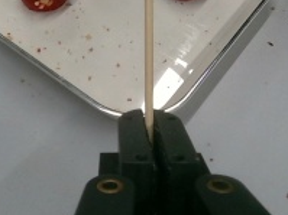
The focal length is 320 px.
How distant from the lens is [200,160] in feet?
0.26

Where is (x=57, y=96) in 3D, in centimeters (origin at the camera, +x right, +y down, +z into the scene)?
(-4.3, -0.6, 15.4)

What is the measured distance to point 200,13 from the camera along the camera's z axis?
0.19 m

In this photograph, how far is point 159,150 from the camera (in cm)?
8.4

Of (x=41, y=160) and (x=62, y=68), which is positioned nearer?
(x=41, y=160)

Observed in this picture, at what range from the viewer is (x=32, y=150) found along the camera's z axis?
0.453ft

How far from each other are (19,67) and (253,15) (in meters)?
0.12

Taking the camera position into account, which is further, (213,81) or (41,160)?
(213,81)

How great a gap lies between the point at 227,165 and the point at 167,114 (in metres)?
0.06

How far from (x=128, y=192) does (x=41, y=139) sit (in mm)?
86

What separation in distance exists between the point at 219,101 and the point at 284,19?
3.04 inches

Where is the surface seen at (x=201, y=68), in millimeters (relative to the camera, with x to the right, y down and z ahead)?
(30, -20, 169)

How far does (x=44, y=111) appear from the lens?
0.487ft

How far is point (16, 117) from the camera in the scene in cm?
14.5

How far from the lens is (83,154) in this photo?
140 millimetres

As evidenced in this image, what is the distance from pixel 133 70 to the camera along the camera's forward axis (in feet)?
0.54

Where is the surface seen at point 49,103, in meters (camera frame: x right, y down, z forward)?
(-0.046, -0.002, 0.151)

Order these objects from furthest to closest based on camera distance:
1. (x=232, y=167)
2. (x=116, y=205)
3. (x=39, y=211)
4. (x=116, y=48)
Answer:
(x=116, y=48) → (x=232, y=167) → (x=39, y=211) → (x=116, y=205)

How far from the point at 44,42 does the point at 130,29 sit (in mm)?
48

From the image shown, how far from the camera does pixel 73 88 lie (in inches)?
5.30

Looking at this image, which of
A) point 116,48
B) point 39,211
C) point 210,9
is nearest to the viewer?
point 39,211

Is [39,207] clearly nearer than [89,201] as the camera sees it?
No
